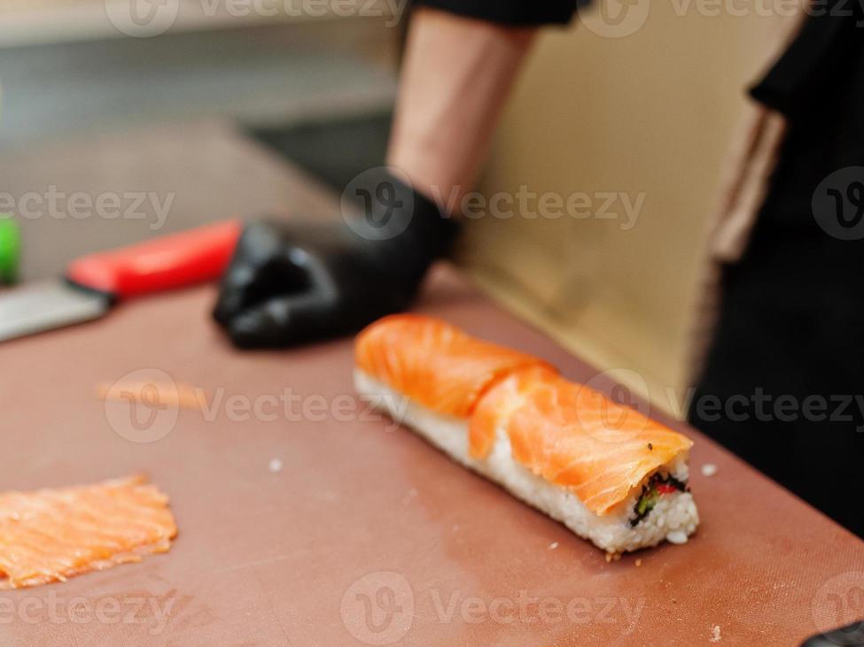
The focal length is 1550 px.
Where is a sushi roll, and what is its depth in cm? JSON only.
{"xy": [532, 432], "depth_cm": 63.2}
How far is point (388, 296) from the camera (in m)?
0.818
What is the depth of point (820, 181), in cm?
71.8
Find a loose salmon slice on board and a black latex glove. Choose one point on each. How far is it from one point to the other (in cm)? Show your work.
Loose salmon slice on board: at (74, 530), depth ≈ 63.4 cm
Black latex glove: at (333, 266), depth ≈ 79.8 cm
Difference in the image plane ≈ 15.7 cm
Depth difference = 79.8 - 63.4 = 16.4 cm
Total distance = sqrt(difference in the image plane^2 + depth difference^2) = sqrt(15.7^2 + 16.4^2) = 22.7 cm
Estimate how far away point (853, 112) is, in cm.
70.0
